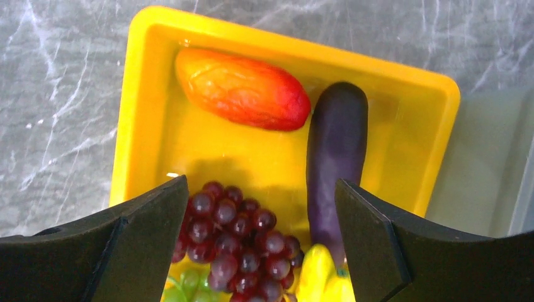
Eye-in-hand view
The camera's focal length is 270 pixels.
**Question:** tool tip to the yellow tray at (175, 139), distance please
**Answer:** Around 5.3 in to the yellow tray at (175, 139).

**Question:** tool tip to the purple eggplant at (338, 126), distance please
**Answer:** Around 4.1 in to the purple eggplant at (338, 126).

